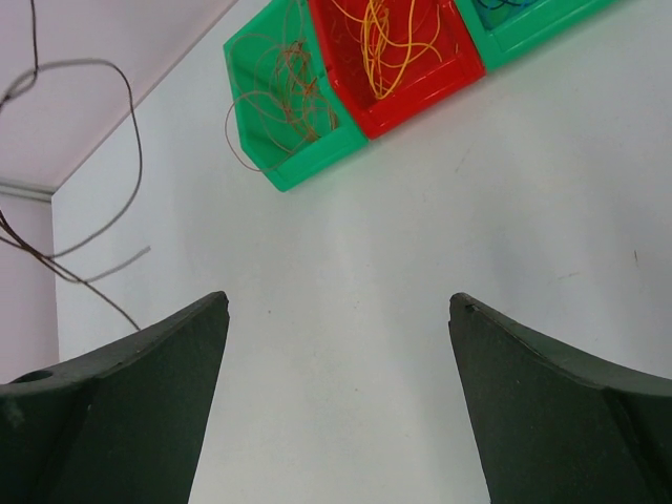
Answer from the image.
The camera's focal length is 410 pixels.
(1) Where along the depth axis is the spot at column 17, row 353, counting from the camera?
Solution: 0.789 m.
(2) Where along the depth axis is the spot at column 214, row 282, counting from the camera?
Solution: 0.560 m.
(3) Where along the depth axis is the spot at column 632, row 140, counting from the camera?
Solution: 0.303 m.
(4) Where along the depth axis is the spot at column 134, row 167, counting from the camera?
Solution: 0.715 m.
